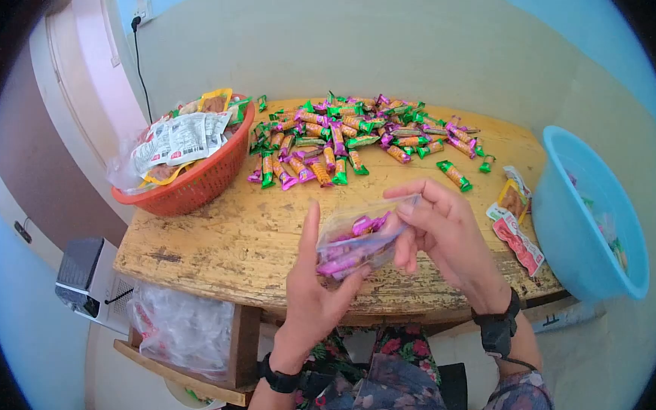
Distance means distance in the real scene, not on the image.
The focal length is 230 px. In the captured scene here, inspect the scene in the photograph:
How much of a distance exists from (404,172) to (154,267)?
0.554m

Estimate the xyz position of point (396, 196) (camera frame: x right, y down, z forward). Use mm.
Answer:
(72, -9, 239)

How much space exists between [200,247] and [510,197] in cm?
65.1

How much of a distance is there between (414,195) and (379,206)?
0.040 meters

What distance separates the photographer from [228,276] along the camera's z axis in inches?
13.30

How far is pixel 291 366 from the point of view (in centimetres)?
23.3

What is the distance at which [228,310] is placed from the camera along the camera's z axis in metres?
0.376

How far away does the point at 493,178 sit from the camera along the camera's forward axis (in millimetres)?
471

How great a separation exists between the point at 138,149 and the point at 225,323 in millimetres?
412

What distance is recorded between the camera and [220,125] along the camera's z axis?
397 millimetres

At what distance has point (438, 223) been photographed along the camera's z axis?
0.201 m

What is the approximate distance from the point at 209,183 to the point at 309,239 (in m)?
0.256

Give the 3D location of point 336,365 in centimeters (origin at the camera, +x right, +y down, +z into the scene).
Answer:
(1.8, 37.6, 45.4)

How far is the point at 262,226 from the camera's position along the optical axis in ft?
1.305

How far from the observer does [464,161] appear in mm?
499

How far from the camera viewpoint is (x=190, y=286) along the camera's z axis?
0.327m

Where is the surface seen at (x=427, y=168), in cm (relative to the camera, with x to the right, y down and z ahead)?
(22.1, -8.4, 48.0)
